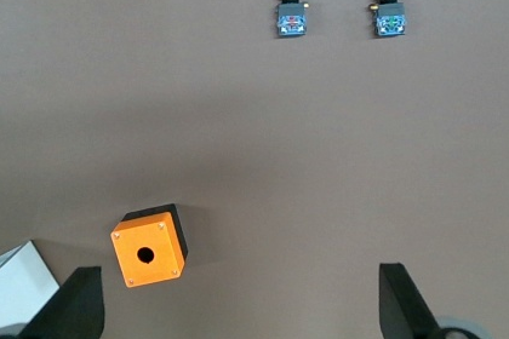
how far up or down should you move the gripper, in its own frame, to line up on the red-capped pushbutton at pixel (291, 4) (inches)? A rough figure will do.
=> 5 in up
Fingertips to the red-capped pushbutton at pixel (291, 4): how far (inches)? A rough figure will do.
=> 18 in
